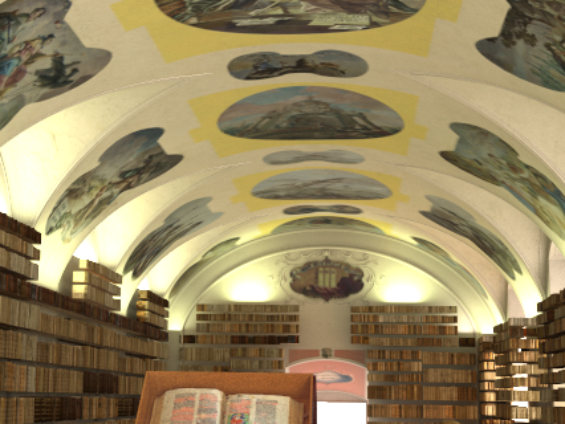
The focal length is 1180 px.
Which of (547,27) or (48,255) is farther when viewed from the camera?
(48,255)

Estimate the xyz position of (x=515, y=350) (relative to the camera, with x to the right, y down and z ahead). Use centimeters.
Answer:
(588, 351, 3055)

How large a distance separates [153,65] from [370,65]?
375 centimetres

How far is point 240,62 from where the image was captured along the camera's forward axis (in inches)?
790

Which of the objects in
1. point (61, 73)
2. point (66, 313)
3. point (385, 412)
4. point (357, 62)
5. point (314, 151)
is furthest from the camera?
point (385, 412)

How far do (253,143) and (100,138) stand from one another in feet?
17.9

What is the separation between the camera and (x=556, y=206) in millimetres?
23131

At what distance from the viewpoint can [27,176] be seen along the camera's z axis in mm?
22041

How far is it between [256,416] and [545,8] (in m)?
8.57

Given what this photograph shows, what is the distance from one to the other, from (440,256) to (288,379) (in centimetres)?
3070

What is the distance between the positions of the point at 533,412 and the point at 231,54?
1363 centimetres

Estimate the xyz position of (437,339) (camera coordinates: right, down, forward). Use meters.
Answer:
(4.90, 4.08, 38.16)

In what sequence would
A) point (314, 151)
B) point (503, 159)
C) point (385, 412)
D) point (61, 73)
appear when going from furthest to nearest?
point (385, 412) → point (314, 151) → point (503, 159) → point (61, 73)

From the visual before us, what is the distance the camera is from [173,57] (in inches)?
749

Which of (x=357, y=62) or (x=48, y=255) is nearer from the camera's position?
(x=357, y=62)

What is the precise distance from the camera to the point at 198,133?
24.2 meters

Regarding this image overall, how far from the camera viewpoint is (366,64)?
20091 millimetres

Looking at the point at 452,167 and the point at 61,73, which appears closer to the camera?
the point at 61,73

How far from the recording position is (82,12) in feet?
52.3

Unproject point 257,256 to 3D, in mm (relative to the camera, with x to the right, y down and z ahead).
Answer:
(-845, 1494, 39775)

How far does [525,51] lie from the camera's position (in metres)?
16.9

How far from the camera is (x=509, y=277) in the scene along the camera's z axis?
32.4 m

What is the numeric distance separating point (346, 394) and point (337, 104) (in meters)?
20.4
